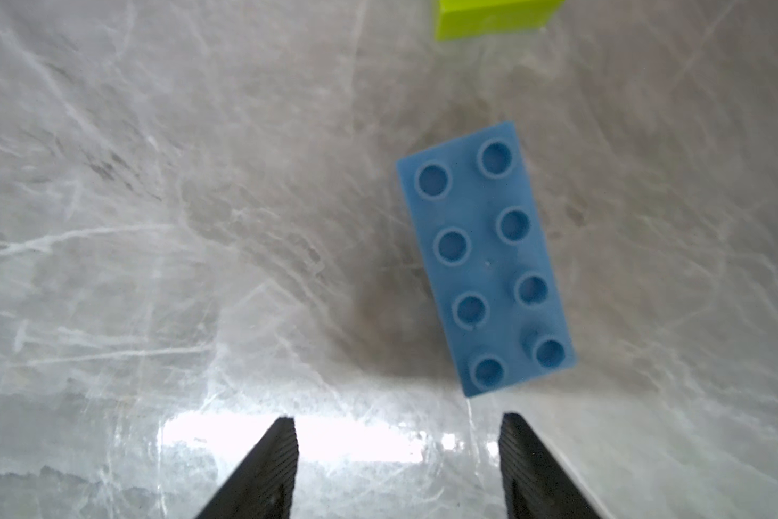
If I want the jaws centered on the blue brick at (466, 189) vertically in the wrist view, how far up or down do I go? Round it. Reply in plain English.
You need 6 cm up.
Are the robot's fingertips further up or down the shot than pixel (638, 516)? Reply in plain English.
In the shot, the robot's fingertips appear further up.
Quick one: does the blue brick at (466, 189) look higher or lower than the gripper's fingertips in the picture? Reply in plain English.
The blue brick at (466, 189) is higher in the picture.
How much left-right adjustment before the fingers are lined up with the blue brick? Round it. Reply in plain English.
That's 2 cm to the right.
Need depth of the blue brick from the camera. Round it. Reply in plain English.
Somewhere near 9 cm.
